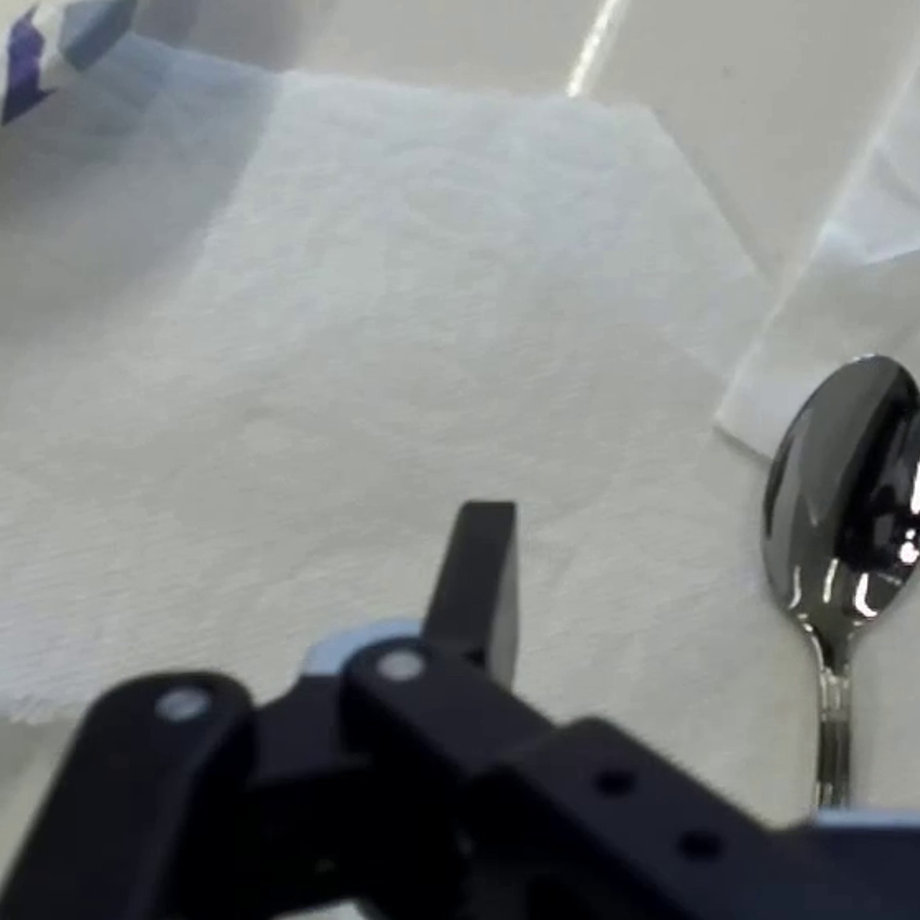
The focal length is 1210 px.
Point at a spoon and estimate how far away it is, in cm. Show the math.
Location: (848, 490)
Edges: (764, 560), (897, 593)
Size in the image = √((897 − 764)² + (593 − 560)²) = 137 px
True size ≈ 2.8 cm
Depth = focal length × true size ÷ size in the image = 1210 × 2.8 ÷ 137 = 24.7 cm
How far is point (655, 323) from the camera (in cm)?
24.8
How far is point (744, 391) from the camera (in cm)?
24.9
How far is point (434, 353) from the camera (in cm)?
23.6
